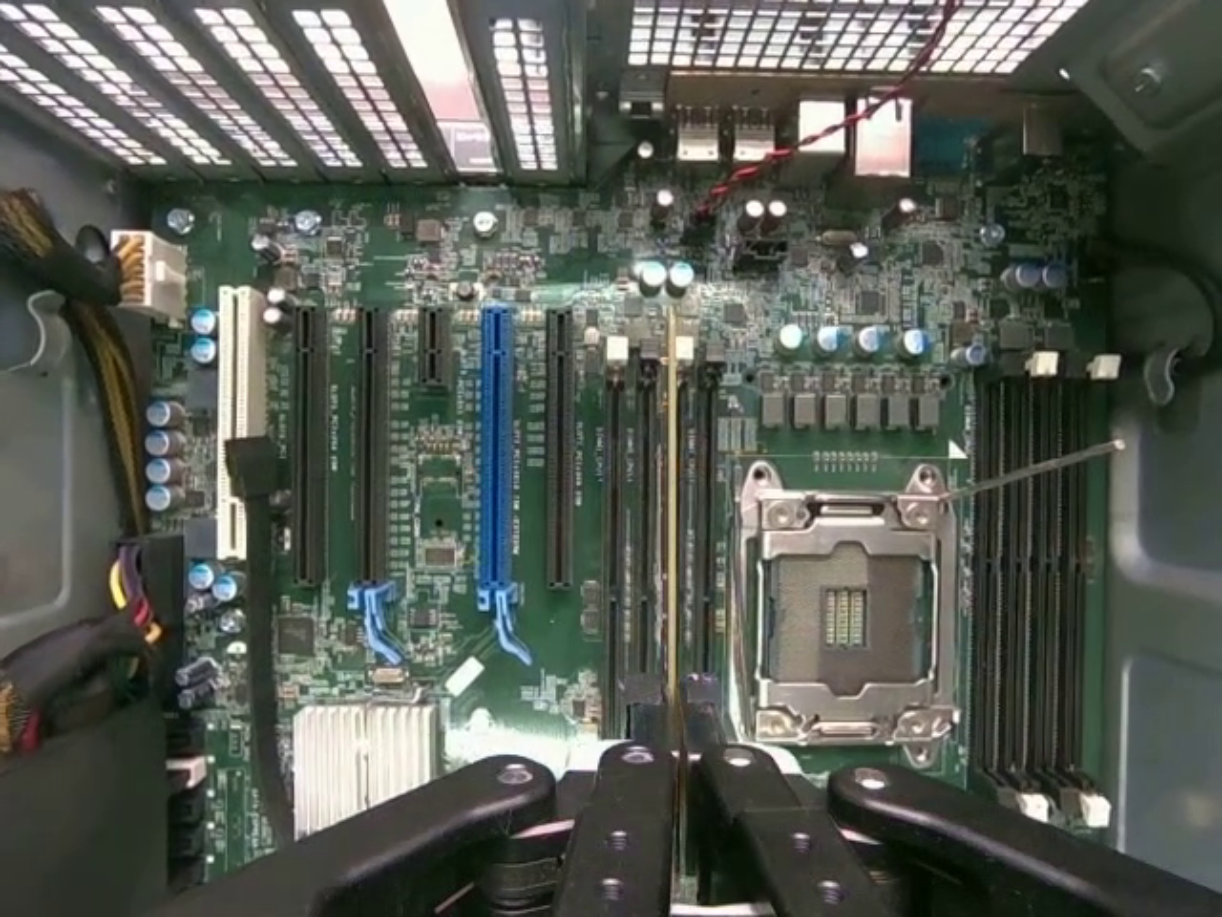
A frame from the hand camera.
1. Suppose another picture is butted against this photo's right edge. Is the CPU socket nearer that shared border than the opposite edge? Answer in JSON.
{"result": "yes"}
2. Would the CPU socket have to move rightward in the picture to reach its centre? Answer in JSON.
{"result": "no"}
